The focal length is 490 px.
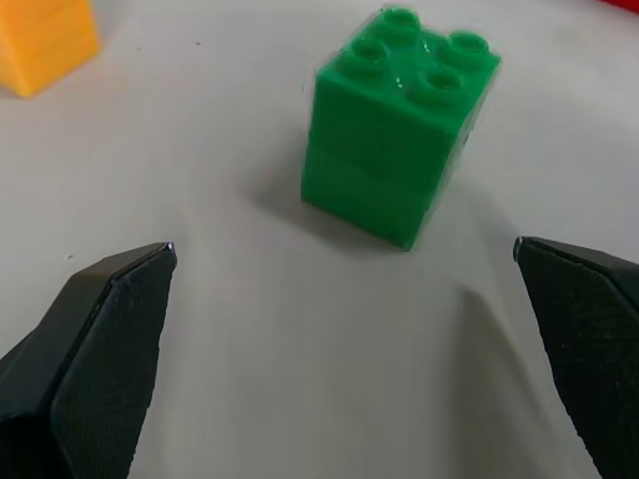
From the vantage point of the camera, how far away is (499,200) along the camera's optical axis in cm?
13.2

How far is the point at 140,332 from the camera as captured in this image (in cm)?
8.0

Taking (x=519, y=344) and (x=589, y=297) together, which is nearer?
(x=589, y=297)

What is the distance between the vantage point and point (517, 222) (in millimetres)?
127

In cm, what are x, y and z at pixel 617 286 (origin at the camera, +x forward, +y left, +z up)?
(7.2, -4.3, -0.7)

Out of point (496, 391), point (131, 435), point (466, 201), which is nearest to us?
point (131, 435)

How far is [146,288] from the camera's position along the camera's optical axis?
8.4 centimetres

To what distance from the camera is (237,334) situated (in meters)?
0.100

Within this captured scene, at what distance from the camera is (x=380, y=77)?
0.099 m

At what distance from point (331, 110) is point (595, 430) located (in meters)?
0.073

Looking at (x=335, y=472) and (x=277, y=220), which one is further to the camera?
(x=277, y=220)

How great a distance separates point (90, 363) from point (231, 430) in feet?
0.113

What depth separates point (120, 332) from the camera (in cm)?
7.1

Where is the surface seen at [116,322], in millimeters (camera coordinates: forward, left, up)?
(71, 29, -12)

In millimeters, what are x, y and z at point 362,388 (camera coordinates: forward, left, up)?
(96, -8, -29)

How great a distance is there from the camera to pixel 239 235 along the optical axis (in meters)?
0.116

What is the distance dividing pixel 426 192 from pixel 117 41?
0.122 metres

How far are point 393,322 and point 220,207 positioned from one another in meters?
0.050

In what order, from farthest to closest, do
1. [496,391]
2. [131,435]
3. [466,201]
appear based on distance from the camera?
[466,201], [496,391], [131,435]

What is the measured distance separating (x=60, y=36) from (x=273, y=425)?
126mm

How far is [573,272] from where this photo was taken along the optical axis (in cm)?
8.2

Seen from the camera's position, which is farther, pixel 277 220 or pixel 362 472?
pixel 277 220
